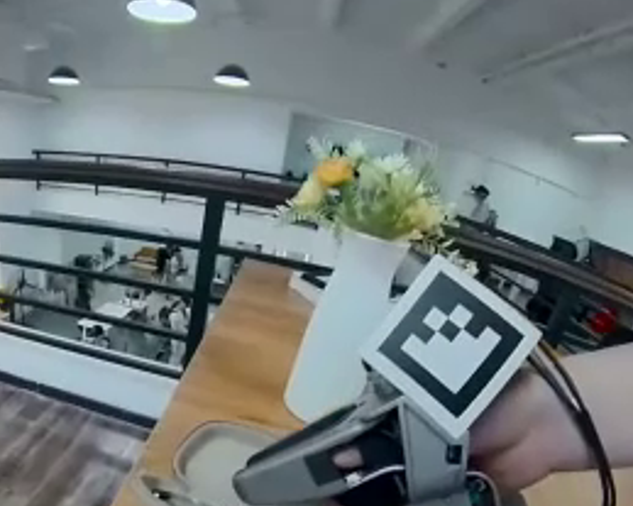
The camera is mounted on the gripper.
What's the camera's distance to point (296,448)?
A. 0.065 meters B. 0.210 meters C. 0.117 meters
B
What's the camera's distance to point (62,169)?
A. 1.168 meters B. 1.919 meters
A
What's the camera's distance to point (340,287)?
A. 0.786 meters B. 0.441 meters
B
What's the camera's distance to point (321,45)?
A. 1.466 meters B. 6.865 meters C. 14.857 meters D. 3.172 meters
B
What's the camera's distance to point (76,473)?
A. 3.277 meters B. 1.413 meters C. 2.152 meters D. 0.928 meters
D
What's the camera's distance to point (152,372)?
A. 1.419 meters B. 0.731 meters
A
